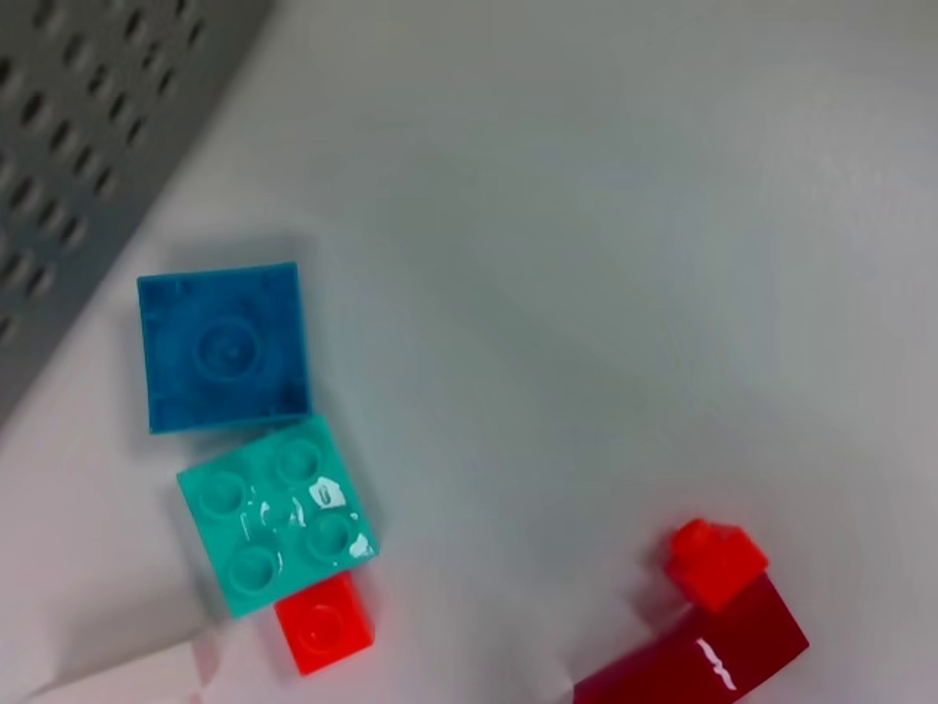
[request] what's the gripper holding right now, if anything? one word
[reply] nothing
[request] For a two-finger grasp, how wide is the small red block at (715,562)?
[reply] Around 0.018 meters.
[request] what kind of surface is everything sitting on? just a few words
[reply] a smooth, plain whitish-grey surface
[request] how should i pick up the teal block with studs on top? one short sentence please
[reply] grip it by two opposite sides and lift straight up, taking care not to knock the blocks beside it.
[request] Not the length, the width: how wide is the tiny red block at (324,621)?
[reply] Around 0.016 meters.
